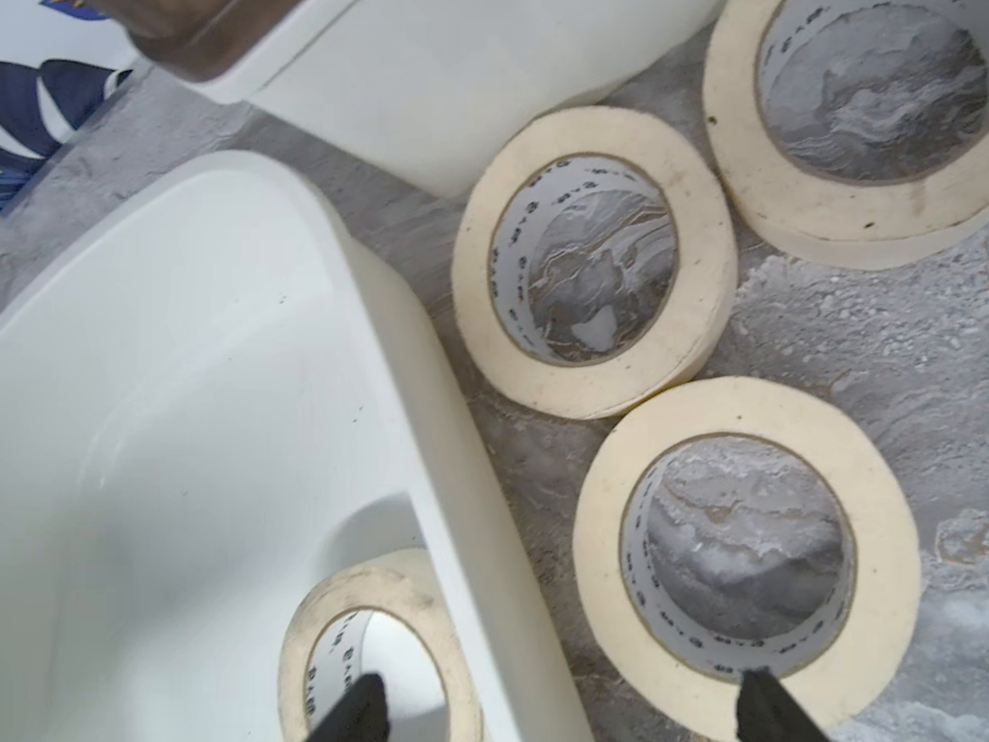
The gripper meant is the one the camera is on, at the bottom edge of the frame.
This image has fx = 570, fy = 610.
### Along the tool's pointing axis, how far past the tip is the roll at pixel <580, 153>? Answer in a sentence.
The axial distance from the jaws to the roll at pixel <580, 153> is 17.9 centimeters.

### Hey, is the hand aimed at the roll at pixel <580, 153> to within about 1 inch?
No

